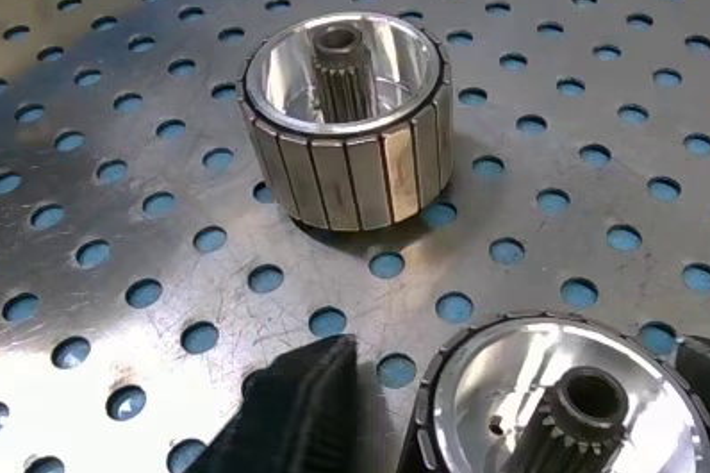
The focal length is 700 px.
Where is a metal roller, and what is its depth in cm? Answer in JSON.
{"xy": [345, 102], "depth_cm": 11.4}
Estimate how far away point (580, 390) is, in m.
0.076
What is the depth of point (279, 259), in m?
0.124
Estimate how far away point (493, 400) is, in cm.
8.6
